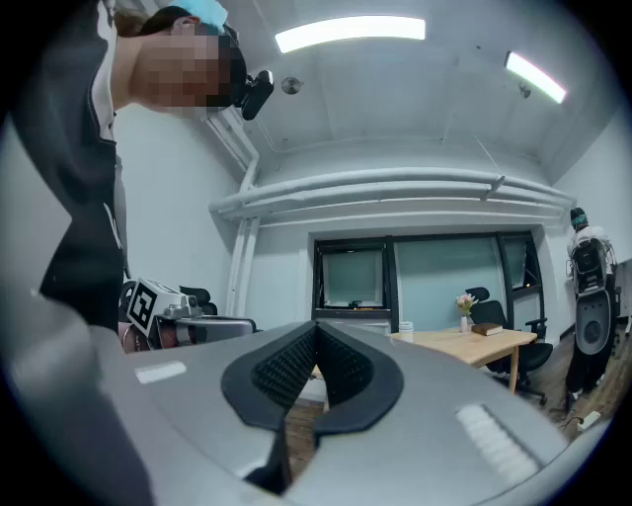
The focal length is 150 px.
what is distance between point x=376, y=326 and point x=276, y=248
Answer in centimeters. 150.6 centimeters
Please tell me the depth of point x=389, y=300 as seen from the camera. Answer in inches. 60.3 inches
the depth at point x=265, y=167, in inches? 85.4 inches
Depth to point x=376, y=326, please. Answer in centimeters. 153.5 centimeters
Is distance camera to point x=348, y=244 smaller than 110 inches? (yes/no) yes
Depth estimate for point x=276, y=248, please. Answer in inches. 70.0 inches
